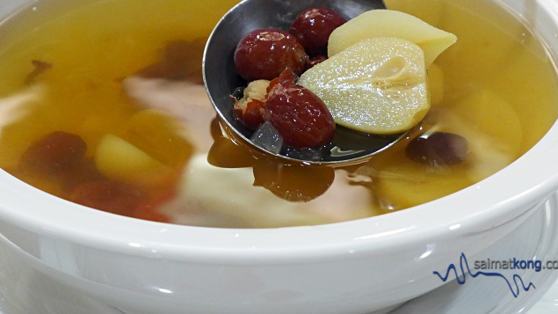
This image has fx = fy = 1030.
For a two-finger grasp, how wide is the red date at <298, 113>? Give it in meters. 0.017 meters.
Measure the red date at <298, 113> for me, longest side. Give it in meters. 0.027 meters.
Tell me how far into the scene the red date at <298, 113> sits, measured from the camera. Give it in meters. 0.335 meters.
